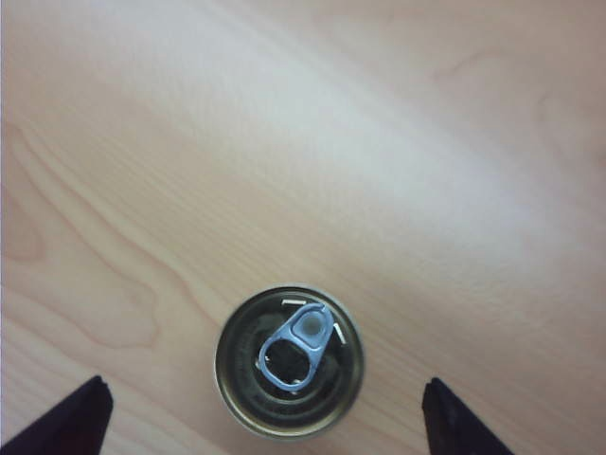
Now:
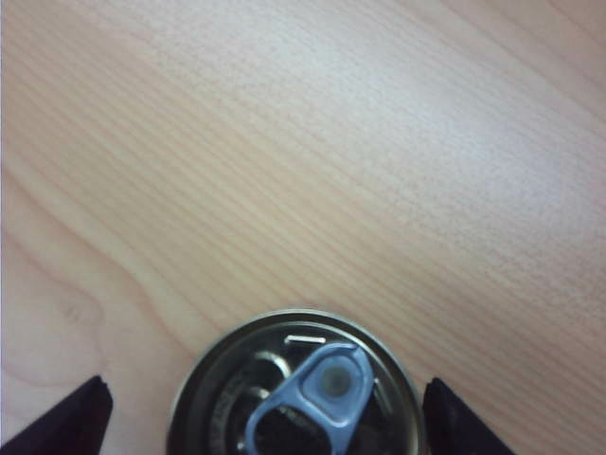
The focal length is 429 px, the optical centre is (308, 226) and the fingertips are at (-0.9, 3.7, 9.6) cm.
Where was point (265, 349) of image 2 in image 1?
[270, 309]
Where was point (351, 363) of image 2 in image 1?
[321, 315]
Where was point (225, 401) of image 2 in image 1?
[245, 336]
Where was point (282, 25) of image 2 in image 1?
[274, 110]
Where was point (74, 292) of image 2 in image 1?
[136, 284]
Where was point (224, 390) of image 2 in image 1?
[244, 330]
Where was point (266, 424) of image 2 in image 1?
[271, 350]
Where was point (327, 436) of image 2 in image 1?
[307, 356]
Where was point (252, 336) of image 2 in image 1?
[262, 301]
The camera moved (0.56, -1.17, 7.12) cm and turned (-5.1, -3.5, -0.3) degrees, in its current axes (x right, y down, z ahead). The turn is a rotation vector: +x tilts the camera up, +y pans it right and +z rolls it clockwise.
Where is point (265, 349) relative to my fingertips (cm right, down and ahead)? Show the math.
Same point in image 1: (270, 309)
Lens distortion: small
Without the rotation = (270, 309) rotated by (5.1, 3.5, 0.3) degrees = (296, 270)
Shift in y = 270 - 349 = -79 px
Pixels from centre = 270 - 226 = 44 px
Depth = (focal length * move down - pixels from centre * move ahead) / shift = (429 * (-1.17) - 44 * 7.12) / (-79) = (-501.93 - 313.28) / (-79) = -815.21 / (-79) = 10.3 cm
Right of the camera = (x - centre x) * depth / focal length = (265 - 308) * 10.3 / 429 = -1.0 cm
Down from the camera = (y - centre y) * depth / focal length = (349 - 226) * 10.3 / 429 = 3.0 cm
From the fingertips = (right, down, depth) - fingertips = (-1.0, 3.0, 10.3) - (-0.9, 3.7, 9.6) = (-0.1, -0.7, 0.7) cm
Between the fingers? maybe
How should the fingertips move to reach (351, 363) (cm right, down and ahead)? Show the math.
Same point in image 1: (321, 315)
Lens distortion: small
Without the rotation = (321, 315) rotated by (5.1, 3.5, 0.3) degrees = (347, 276)
Shift in y = 276 - 363 = -87 px
Pixels from centre = 276 - 226 = 50 px
Depth = (focal length * move down - pixels from centre * move ahead) / shift = (429 * (-1.17) - 50 * 7.12) / (-87) = (-501.93 - 356) / (-87) = -857.93 / (-87) = 9.9 cm
Right of the camera = (x - centre x) * depth / focal length = (351 - 308) * 9.9 / 429 = 1.0 cm
Down from the camera = (y - centre y) * depth / focal length = (363 - 226) * 9.9 / 429 = 3.2 cm
From the fingertips = (right, down, depth) - fingertips = (1.0, 3.2, 9.9) - (-0.9, 3.7, 9.6) = (1.9, -0.5, 0.3) cm
Between the fingers? maybe
